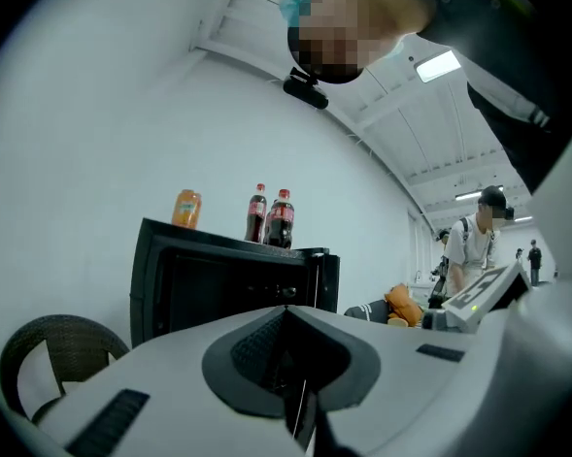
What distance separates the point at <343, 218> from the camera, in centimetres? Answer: It's roughly 131.0 centimetres from the lens.
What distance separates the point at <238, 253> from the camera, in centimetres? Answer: It's roughly 24.6 centimetres from the lens.
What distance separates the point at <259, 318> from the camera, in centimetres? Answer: It's roughly 8.8 centimetres from the lens.
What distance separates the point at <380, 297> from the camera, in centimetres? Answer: It's roughly 155.6 centimetres from the lens.
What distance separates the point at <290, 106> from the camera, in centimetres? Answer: It's roughly 119.8 centimetres from the lens.
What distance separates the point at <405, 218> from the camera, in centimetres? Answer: It's roughly 245.2 centimetres from the lens.
